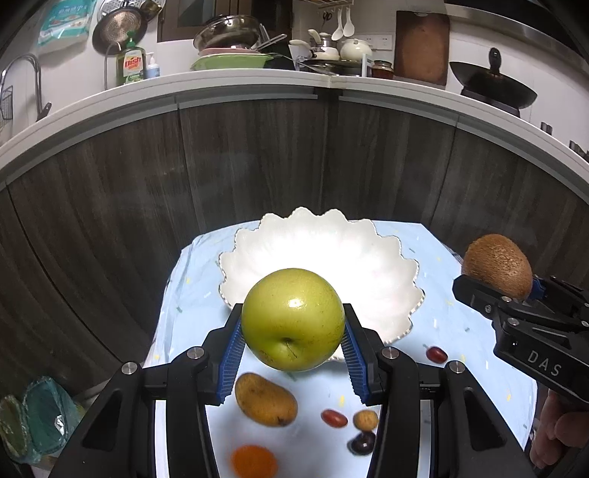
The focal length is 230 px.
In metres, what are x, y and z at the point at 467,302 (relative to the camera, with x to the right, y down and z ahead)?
(0.115, 0.040, 0.120)

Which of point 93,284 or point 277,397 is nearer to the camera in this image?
point 277,397

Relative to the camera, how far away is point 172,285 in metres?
0.340

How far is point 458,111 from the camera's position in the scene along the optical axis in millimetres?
352

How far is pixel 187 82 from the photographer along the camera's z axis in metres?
0.332

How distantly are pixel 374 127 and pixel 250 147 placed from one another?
0.326 metres

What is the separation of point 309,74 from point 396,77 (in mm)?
632

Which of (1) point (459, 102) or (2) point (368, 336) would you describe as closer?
(2) point (368, 336)

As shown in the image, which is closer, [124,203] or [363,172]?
[124,203]

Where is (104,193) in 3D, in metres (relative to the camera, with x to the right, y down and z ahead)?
(-0.362, -0.092, 0.333)

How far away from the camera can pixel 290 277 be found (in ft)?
0.313

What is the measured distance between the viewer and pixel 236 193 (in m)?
0.562

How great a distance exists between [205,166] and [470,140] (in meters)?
0.591

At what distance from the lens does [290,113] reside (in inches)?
21.83

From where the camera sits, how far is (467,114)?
1.102ft

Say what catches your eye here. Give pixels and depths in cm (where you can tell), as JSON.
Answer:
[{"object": "yellow mango", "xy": [265, 399], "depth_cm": 18.9}, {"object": "white scalloped bowl", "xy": [318, 253], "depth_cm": 41.1}, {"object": "tabletop", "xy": [416, 242], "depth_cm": 46.1}, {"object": "small tan fruit", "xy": [365, 419], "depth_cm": 17.8}, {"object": "green apple", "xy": [292, 319], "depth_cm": 8.5}, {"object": "blurred mandarin", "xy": [253, 461]}]

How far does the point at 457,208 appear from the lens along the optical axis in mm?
458

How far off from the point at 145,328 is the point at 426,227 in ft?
2.681
